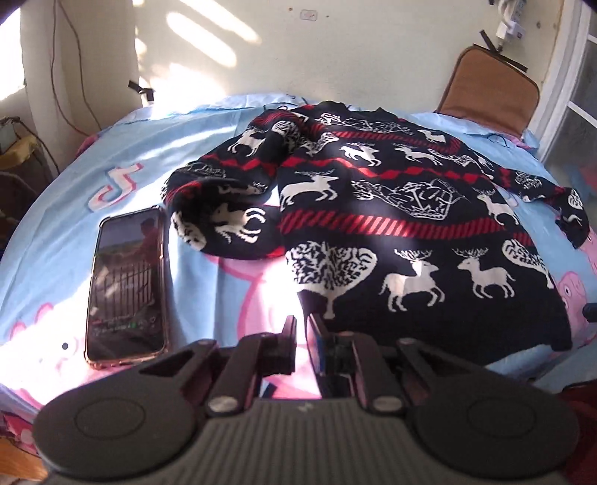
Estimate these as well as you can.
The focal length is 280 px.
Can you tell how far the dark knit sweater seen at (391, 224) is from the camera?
0.265 m.
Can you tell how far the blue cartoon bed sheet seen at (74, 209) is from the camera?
0.262 m.
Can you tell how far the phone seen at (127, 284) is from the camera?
0.205 m.
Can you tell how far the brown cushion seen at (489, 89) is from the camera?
0.530 m.
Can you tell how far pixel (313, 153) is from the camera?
0.355 m.
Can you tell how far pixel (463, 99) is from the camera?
0.564 m.
